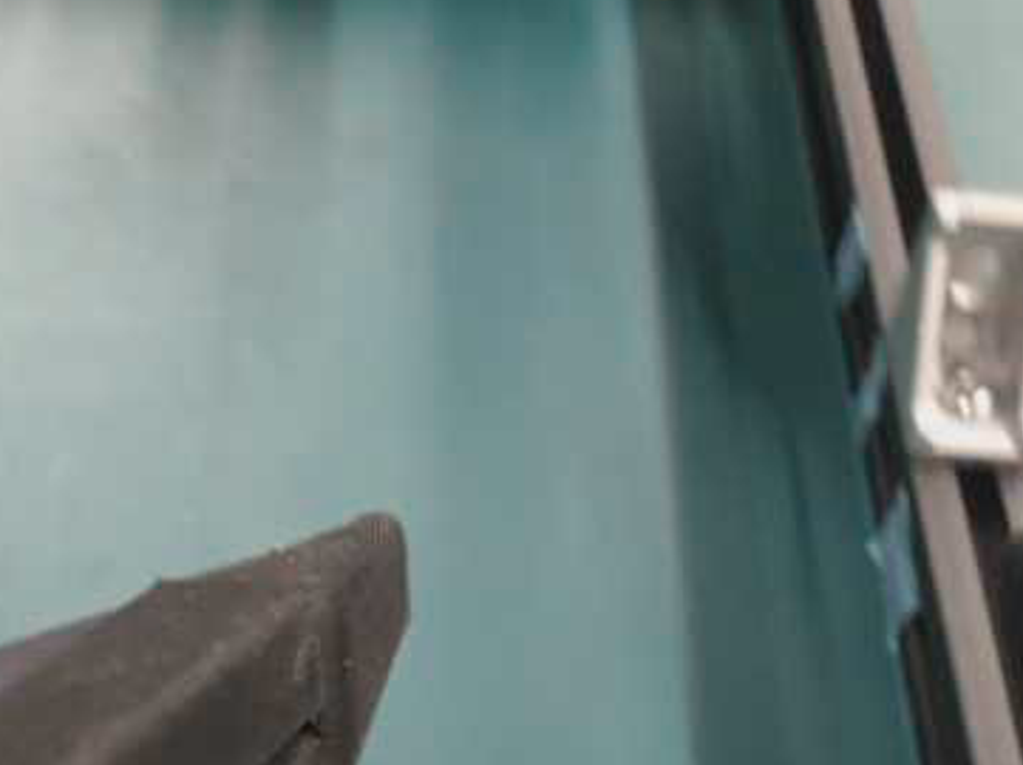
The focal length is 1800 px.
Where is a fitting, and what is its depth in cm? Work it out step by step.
Pixel: (981, 330)
Opposite edges: (960, 457), (988, 195)
Apparent span = sqrt((988 - 960)**2 + (457 - 195)**2) = 263 px
True span ~ 3.8 cm
Distance = focal length * true span / apparent span = 1800 * 3.8 / 263 = 26.0 cm
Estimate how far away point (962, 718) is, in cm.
22.9
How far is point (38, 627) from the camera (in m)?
0.257
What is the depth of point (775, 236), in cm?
34.2
